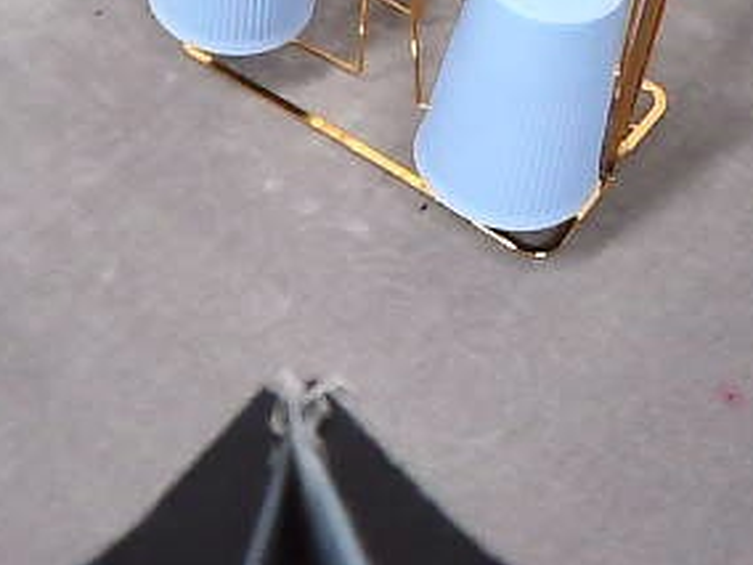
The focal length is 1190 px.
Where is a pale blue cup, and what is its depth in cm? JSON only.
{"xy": [515, 123], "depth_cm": 47.0}
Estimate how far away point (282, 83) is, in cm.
61.0
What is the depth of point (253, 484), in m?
0.10
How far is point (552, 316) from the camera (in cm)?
52.8
